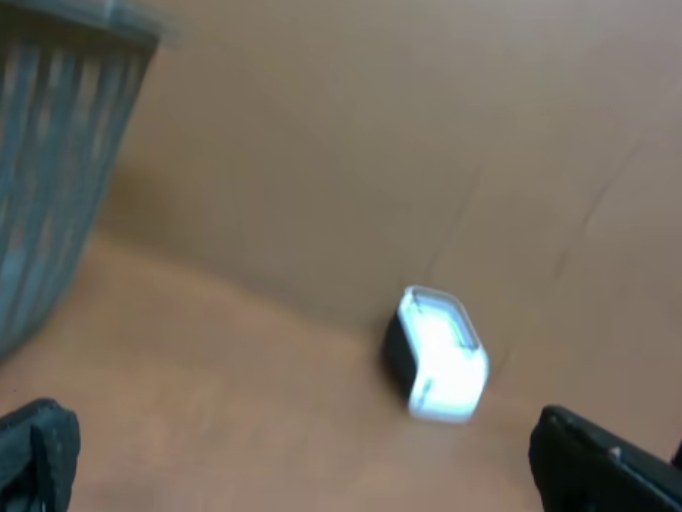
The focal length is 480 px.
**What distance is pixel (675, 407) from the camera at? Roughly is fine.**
0.69 metres

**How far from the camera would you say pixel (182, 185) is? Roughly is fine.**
0.60 metres

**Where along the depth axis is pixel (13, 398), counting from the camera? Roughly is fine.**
0.32 metres

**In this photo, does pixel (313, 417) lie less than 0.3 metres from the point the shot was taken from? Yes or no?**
No

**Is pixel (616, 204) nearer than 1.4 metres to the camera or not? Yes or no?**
Yes

